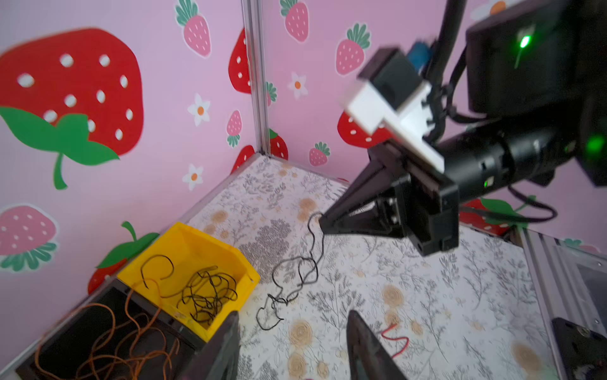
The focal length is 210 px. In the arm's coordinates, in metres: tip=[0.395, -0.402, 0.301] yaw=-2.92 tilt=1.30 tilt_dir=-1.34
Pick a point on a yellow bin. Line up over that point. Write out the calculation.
Yellow bin: pixel (243, 286)
Where the gripper would land: below the picture
Gap right in the picture ≈ -0.090 m
Gap up in the picture ≈ 0.138 m
Picture right, in the arm's axes = (cos(yaw), sin(yaw)) = (cos(-2.92), sin(-2.92)) = (-0.976, -0.220)
Picture up, in the arm's axes = (-sin(yaw), cos(yaw)) = (0.220, -0.976)
Move = gap right · picture right + gap up · picture up = -0.090 · (-0.976, -0.220) + 0.138 · (0.220, -0.976) = (0.118, -0.115) m
New position = tip + move = (0.395, -0.402) + (0.118, -0.115) = (0.513, -0.517) m
Length of the move = √(0.118² + (-0.115)²) = 0.165 m
Lined up already (within 0.02 m)? 0.165 ≥ 0.02, so no
